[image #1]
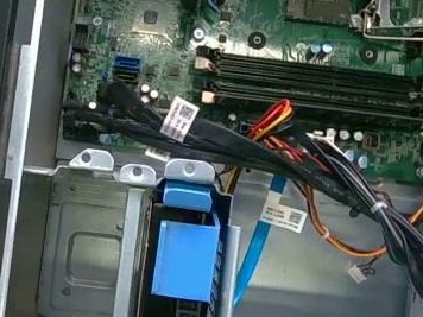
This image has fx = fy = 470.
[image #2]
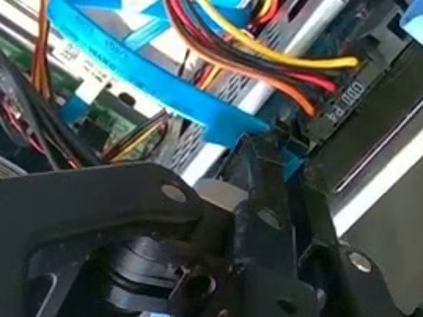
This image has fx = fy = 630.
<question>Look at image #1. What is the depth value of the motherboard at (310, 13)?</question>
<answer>12.5 inches</answer>
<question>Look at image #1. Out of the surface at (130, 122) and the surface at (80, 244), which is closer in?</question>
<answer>the surface at (130, 122)</answer>
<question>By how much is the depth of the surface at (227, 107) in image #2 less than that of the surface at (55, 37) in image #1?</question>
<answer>3.5 inches</answer>
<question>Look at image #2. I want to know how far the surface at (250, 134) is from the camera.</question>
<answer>6.2 inches</answer>
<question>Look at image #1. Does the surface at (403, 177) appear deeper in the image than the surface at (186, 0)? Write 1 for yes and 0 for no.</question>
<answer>1</answer>
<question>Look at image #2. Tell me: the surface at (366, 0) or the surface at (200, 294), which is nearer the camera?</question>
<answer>the surface at (200, 294)</answer>
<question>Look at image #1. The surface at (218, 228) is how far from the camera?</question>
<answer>6.6 inches</answer>
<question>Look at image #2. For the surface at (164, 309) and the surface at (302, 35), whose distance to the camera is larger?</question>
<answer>the surface at (302, 35)</answer>
